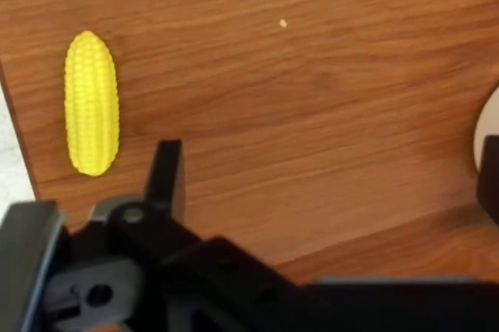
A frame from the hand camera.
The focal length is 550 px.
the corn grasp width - 3 cm
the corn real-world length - 9 cm
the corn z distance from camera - 34 cm
